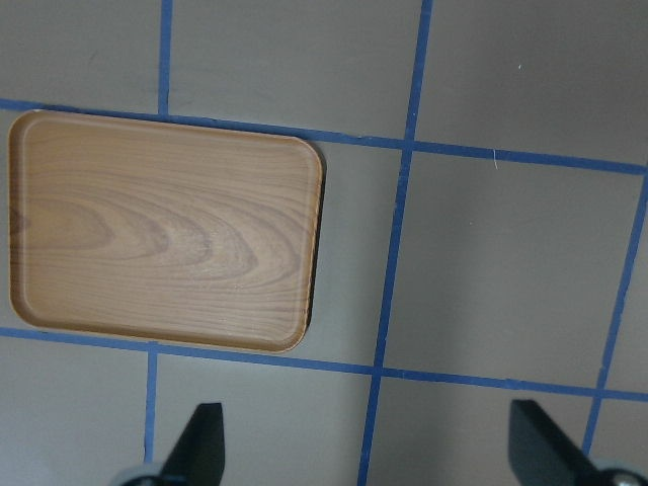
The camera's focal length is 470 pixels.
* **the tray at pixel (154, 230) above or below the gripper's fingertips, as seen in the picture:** above
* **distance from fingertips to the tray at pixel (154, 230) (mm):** 378
